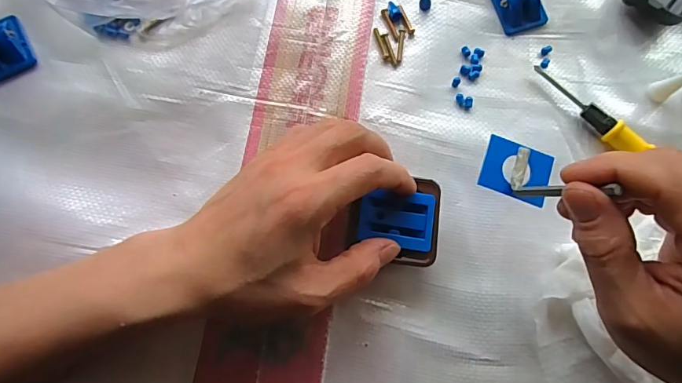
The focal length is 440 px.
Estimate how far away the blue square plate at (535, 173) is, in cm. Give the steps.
Opposite edges: (483, 159), (549, 182)
Real span ~ 4.0 cm
Span in the image = sqrt((549 - 483)**2 + (182 - 159)**2) = 70 px
Depth = focal length * real span / span in the image = 440 * 4.0 / 70 = 25.1 cm
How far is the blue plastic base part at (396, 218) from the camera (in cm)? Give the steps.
Opposite edges: (357, 221), (434, 221)
Real span ~ 4.6 cm
Span in the image = 434 - 357 = 77 px
Depth = focal length * real span / span in the image = 440 * 4.6 / 77 = 26.3 cm
